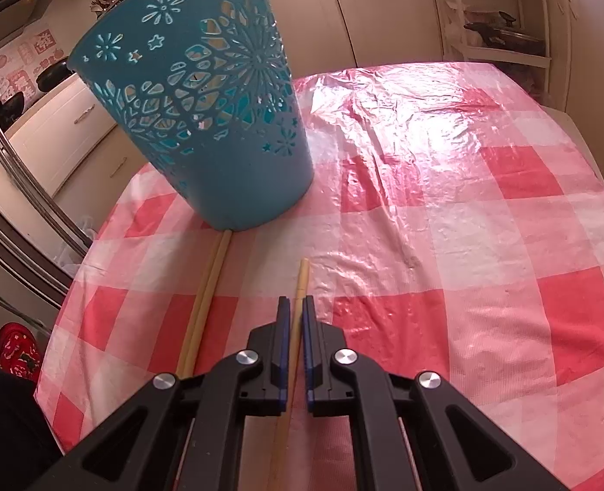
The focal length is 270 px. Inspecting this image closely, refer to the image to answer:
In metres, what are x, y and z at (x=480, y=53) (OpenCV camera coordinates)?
(0.556, -0.586, 0.517)

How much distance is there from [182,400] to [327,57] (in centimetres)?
115.4

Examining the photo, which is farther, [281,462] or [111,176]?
[111,176]

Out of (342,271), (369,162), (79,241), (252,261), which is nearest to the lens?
(342,271)

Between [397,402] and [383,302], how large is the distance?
2.33 inches

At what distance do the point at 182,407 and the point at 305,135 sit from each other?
168 mm

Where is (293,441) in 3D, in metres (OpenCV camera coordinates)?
(-0.003, 0.085, 0.093)

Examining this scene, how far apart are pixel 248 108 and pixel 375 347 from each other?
130mm

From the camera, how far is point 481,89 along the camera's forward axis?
0.207 meters

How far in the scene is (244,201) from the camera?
0.162 metres

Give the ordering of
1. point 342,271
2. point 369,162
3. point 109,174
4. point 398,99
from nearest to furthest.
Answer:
point 342,271 → point 369,162 → point 398,99 → point 109,174

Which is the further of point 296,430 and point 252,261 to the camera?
point 252,261

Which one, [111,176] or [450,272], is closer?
[450,272]

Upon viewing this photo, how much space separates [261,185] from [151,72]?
92mm

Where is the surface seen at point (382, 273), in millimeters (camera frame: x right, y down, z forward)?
(41, 14, 132)

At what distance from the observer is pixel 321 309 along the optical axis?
0.130 metres

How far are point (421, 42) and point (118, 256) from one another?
113.3cm

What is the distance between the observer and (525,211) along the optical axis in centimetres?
11.9

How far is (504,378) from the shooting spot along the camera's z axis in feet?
0.255

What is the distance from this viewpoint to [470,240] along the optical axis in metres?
0.124

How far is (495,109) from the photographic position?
0.596 feet

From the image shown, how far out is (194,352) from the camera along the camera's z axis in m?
0.132

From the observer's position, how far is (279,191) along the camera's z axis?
16.8cm
